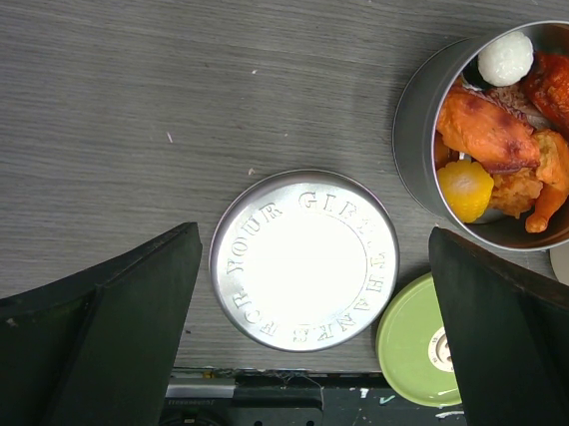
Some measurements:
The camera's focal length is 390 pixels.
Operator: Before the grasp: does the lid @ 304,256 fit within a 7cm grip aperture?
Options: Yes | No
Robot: No
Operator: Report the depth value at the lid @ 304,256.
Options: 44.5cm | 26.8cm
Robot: 26.8cm
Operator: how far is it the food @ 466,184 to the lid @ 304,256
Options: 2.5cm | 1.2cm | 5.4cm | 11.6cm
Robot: 11.6cm
